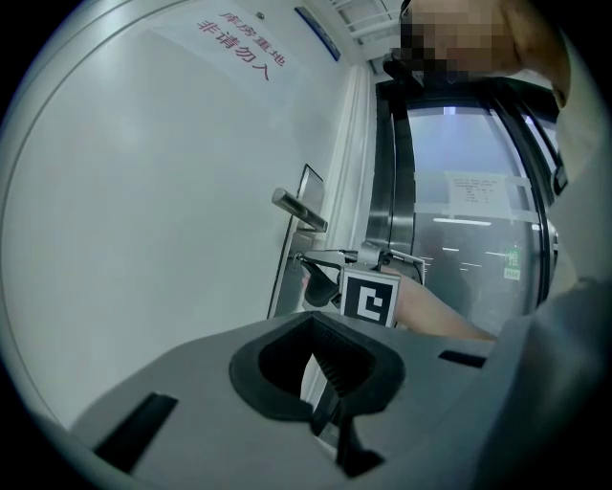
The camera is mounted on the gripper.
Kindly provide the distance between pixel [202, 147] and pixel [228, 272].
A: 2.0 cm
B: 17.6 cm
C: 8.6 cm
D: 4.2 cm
B: 17.6 cm
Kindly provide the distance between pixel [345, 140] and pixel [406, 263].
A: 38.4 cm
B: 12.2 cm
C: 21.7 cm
A: 38.4 cm
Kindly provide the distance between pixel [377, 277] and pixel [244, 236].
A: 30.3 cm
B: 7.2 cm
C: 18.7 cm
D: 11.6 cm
C: 18.7 cm
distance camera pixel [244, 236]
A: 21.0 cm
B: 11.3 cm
A: 21.0 cm
